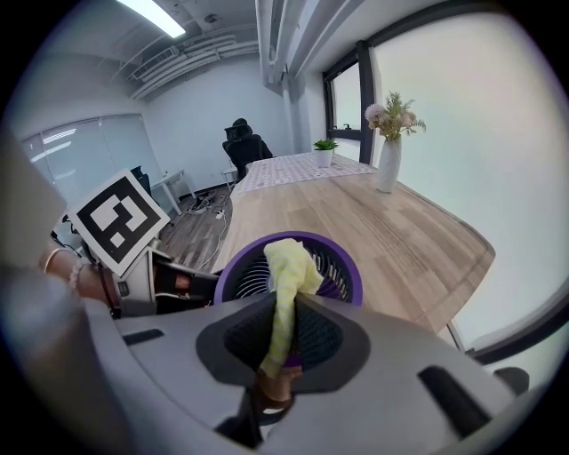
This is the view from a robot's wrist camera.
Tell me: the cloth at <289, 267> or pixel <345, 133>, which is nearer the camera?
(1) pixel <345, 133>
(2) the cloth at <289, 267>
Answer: 2
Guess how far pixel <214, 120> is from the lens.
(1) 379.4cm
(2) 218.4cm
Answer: 2
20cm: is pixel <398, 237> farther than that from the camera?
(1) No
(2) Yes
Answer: 2
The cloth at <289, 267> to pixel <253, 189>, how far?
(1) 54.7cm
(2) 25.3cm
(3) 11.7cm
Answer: 1
